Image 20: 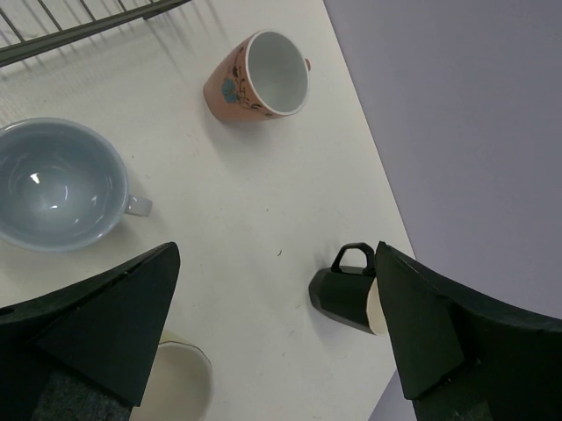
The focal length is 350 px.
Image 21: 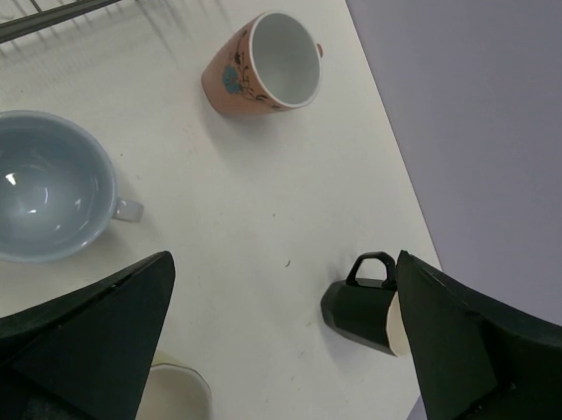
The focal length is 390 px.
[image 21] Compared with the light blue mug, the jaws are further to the right in the image.
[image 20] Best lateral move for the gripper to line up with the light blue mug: left.
